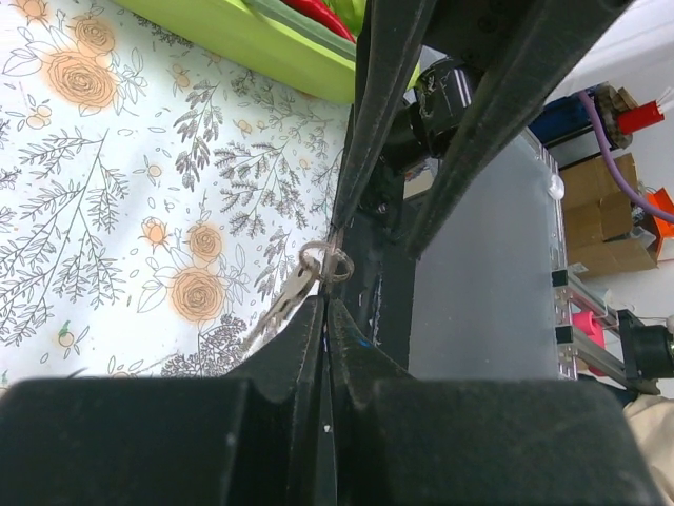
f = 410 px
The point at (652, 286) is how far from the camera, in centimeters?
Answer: 192.0 cm
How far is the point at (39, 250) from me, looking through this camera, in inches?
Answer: 9.8 in
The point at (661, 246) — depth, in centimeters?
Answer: 184.9 cm
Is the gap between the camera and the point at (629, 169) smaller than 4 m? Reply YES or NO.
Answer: YES
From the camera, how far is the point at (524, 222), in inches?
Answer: 29.0 in
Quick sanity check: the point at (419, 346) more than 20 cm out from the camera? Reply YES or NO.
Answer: YES
